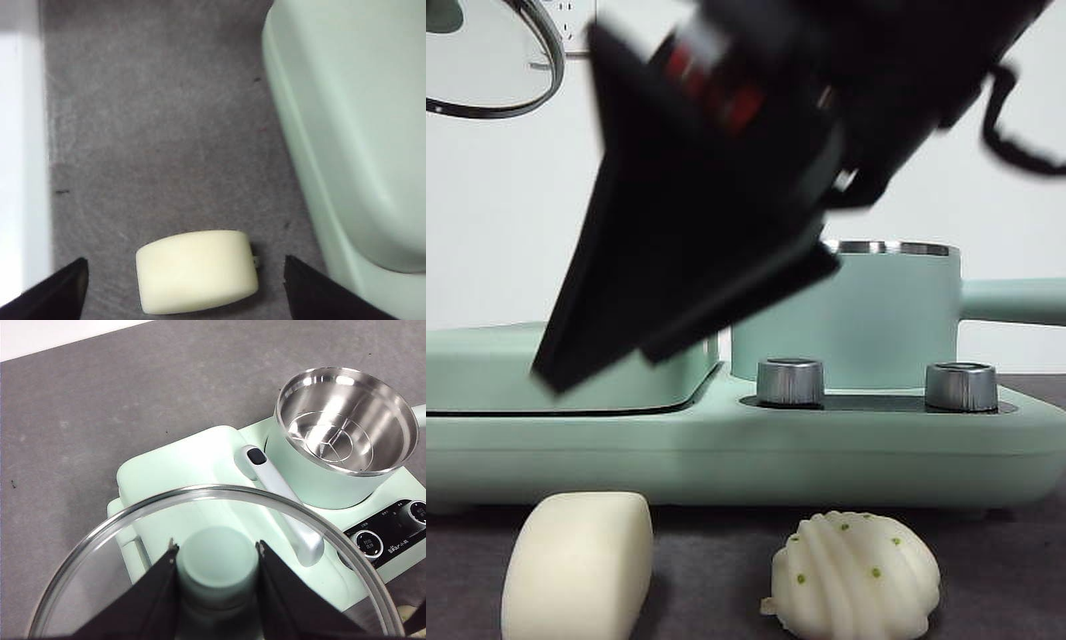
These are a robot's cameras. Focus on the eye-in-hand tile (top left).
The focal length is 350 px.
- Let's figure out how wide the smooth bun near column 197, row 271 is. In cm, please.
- 3.7cm
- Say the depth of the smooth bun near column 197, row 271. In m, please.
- 0.165m
